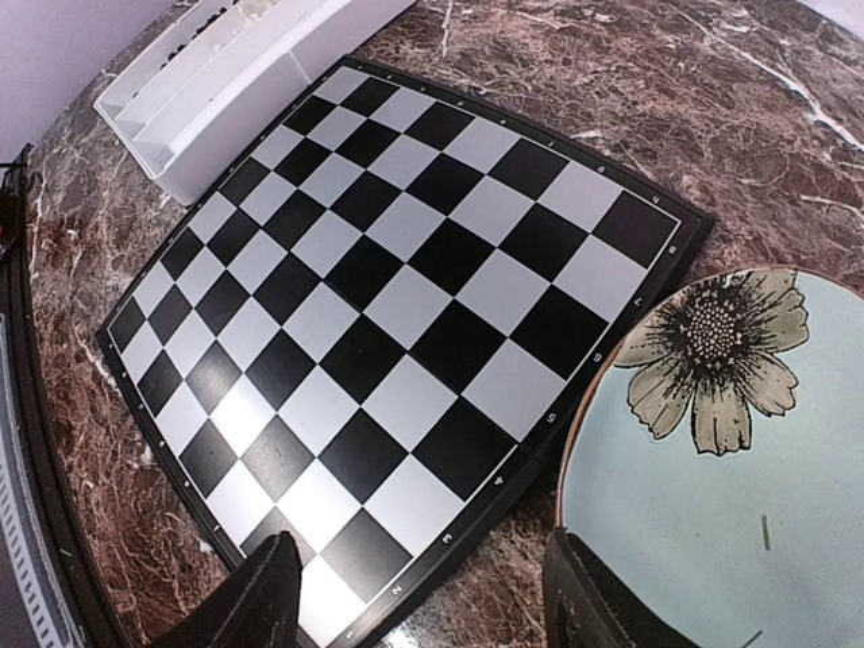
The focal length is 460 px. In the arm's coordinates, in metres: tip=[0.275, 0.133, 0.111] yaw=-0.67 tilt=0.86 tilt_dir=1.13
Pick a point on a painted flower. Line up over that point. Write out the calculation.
Painted flower: pixel (706, 347)
Going straight down, the gripper lands at: (478, 533)
Offset right in the picture ≈ 0.104 m
Offset up in the picture ≈ 0.068 m
Picture right, in the arm's axes = (cos(yaw), sin(yaw)) = (cos(-0.67), sin(-0.67)) = (0.784, -0.621)
Picture up, in the arm's axes = (-sin(yaw), cos(yaw)) = (0.621, 0.784)
Move = offset right * picture right + offset up * picture up = 0.104 * (0.784, -0.621) + 0.068 * (0.621, 0.784) = (0.124, -0.011) m
Goal = tip + move = (0.275, 0.133) + (0.124, -0.011) = (0.399, 0.122) m
Length of the move = sqrt(0.124^2 + (-0.011)^2) = 0.124 m
Lined up before the move (within 0.02 m)? 0.124 >= 0.02, so no
